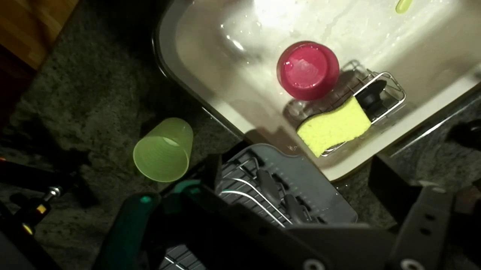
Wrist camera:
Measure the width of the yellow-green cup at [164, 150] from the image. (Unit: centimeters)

roughly 9.6 cm

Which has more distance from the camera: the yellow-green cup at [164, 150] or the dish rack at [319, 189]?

The dish rack is further away.

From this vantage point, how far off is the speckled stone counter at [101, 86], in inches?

16.5 in, roughly.

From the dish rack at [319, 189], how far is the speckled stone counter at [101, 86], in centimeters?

38.2 cm

